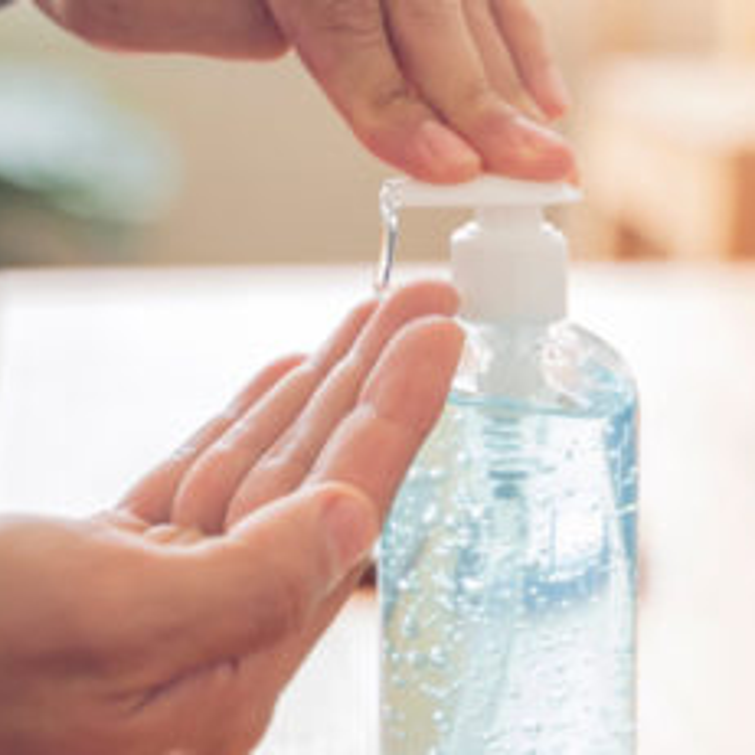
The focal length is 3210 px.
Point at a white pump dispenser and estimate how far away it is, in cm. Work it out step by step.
Location: (501, 246)
Edges: (416, 181), (567, 312)
Apparent size = √((567 − 416)² + (312 − 181)²) = 200 px
True size ≈ 4.9 cm
Depth = focal length × true size / apparent size = 3210 × 4.9 / 200 = 78.6 cm
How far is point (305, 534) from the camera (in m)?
0.74
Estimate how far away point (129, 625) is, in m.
0.73
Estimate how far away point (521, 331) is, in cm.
79.8
